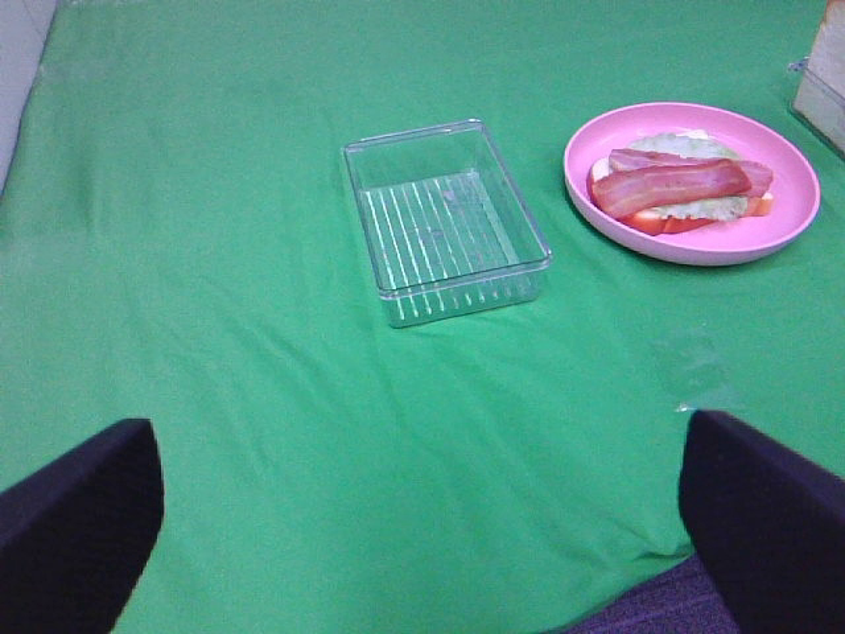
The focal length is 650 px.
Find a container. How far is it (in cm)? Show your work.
Pixel: (456, 243)
Endpoints: (366, 240), (522, 200)
Apparent size = √((522 − 366)² + (240 − 200)²) = 161 px
Physical size ≈ 13.7 cm
Distance = focal length × physical size / apparent size = 650 × 13.7 / 161 = 55.3 cm
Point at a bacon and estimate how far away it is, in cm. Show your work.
Pixel: (623, 192)
Endpoints: (594, 199), (742, 170)
Apparent size = √((742 − 594)² + (199 − 170)²) = 151 px
Physical size ≈ 12.6 cm
Distance = focal length × physical size / apparent size = 650 × 12.6 / 151 = 54.2 cm
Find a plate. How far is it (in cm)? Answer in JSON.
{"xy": [741, 241], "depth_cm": 54.3}
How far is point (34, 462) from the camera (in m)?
0.44
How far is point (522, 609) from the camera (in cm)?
36.7
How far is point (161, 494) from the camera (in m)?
0.12
